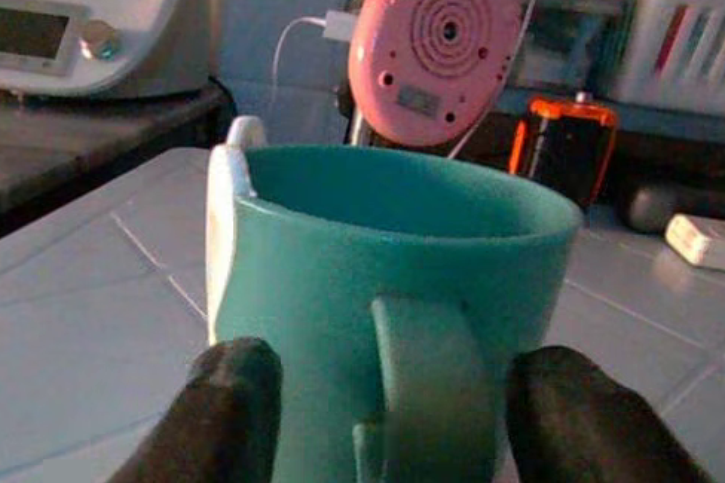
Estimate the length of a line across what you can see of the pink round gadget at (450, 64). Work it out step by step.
Physical size ≈ 12.9 cm
Endpoints: (349, 64), (510, 64)
Apparent size = 510 − 349 = 161 px
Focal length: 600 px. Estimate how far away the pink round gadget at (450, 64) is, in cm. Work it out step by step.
Depth = focal length × physical size ÷ apparent size = 600 × 12.9 ÷ 161 = 48.1 cm
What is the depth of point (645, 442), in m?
0.066
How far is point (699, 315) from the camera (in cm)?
33.2
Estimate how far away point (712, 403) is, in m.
0.250
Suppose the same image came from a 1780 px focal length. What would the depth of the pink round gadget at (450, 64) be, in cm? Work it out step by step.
Depth = focal length × physical size ÷ apparent size = 1780 × 12.9 ÷ 161 = 142.6 cm
